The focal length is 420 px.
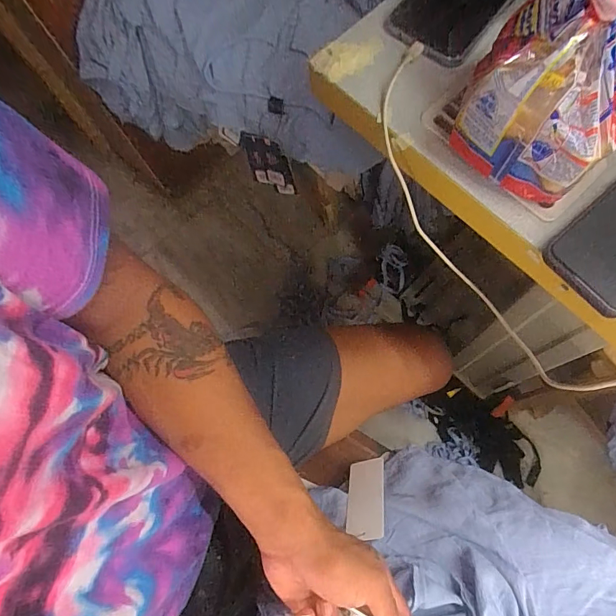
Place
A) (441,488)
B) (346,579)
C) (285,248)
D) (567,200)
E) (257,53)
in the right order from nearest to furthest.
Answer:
(346,579), (567,200), (441,488), (257,53), (285,248)

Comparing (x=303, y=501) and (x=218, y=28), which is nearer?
(x=303, y=501)

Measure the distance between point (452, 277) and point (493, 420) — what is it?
0.366m

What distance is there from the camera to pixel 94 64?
0.792 m

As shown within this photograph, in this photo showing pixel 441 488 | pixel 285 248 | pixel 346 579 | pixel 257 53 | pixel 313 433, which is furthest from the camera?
pixel 285 248

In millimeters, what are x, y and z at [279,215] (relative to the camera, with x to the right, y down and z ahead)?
(-66, -241, 1178)

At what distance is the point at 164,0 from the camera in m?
0.674

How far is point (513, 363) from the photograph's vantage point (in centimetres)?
69.0

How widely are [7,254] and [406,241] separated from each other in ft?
2.855

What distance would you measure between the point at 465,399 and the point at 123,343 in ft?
2.646

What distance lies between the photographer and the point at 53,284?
0.249 metres

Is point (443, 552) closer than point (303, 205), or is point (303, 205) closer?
point (443, 552)

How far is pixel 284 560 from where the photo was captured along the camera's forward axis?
0.301m

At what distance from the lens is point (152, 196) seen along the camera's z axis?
119.6 cm

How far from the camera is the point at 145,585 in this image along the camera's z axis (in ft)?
0.999

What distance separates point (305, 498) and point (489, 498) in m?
0.275

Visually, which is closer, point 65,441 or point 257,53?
point 65,441

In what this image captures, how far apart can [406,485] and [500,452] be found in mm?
578

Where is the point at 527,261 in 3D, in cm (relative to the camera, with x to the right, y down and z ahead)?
(19.1, -4.0, 34.4)

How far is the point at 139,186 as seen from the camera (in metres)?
1.185

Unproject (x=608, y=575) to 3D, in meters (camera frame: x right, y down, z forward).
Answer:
(0.330, 0.293, 0.389)

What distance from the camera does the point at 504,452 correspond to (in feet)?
3.036

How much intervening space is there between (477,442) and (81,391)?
91.7 centimetres
